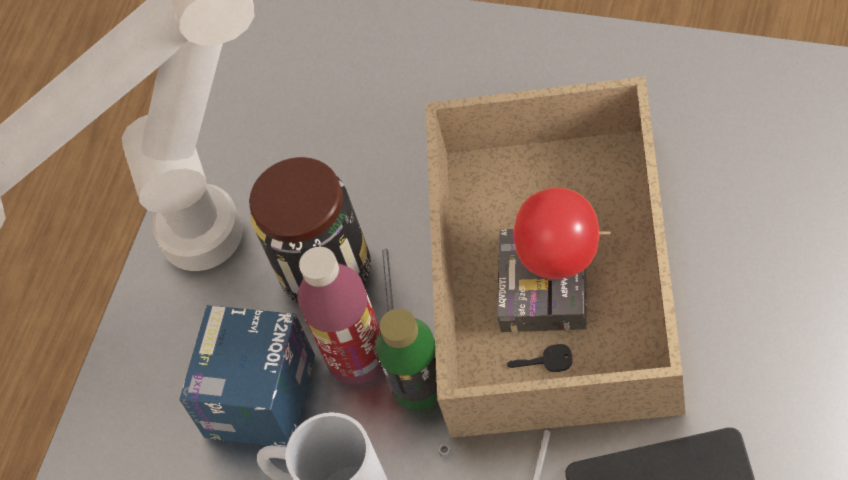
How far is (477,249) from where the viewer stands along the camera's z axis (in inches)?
61.26

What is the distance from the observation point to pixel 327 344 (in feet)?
4.751

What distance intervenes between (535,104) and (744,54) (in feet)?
0.723

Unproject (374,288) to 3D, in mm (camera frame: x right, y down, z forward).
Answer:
(-45, 44, 1556)

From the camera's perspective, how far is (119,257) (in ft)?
8.185

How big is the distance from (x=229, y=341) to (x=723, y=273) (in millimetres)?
435

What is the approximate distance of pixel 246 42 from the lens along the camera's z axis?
1.729m

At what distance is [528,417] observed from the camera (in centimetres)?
143.8

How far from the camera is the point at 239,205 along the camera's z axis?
5.338 feet

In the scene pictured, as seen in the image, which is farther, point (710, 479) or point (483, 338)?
point (483, 338)

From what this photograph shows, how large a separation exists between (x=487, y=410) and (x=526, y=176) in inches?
10.34

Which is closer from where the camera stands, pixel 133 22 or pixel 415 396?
pixel 133 22

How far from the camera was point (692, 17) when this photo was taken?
8.366 feet

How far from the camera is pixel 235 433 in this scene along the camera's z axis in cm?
148.1

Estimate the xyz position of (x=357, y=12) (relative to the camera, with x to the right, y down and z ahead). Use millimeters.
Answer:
(-67, -229, 1725)

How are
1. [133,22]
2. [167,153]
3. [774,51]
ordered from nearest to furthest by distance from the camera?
1. [133,22]
2. [167,153]
3. [774,51]

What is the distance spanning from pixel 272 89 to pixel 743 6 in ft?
3.528
